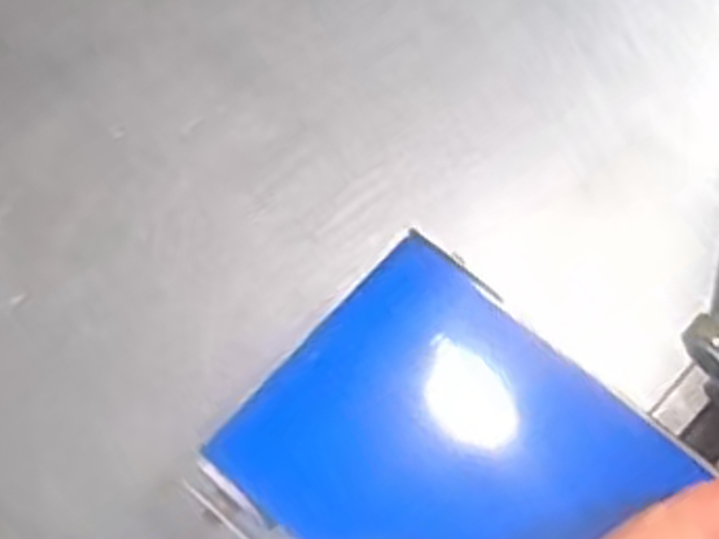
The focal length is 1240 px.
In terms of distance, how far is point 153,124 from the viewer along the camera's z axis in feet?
2.59

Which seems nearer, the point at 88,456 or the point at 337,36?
the point at 88,456

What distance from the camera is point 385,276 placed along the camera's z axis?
56.1cm

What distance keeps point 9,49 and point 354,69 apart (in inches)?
8.45

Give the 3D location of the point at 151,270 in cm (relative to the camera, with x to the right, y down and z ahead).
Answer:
(-12.1, 0.2, 75.5)

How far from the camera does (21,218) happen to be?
779mm

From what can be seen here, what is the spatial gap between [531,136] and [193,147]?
20.5cm

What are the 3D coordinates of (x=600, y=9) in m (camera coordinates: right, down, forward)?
(0.150, -0.160, 0.775)

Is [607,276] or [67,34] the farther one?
[67,34]

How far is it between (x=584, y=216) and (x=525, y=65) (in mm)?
103

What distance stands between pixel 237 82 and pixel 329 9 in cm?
7.4

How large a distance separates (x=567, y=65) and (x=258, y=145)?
0.636 ft

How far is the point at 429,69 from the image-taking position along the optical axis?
0.78 metres

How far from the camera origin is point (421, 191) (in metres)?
0.75

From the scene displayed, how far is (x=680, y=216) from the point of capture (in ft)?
2.36

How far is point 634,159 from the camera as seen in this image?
0.74m

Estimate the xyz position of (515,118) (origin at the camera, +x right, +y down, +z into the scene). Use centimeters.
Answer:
(9.5, -9.1, 75.8)

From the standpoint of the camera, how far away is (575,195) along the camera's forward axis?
2.422 ft

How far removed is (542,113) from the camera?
0.76m

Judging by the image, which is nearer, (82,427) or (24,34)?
(82,427)

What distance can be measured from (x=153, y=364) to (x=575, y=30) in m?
0.32
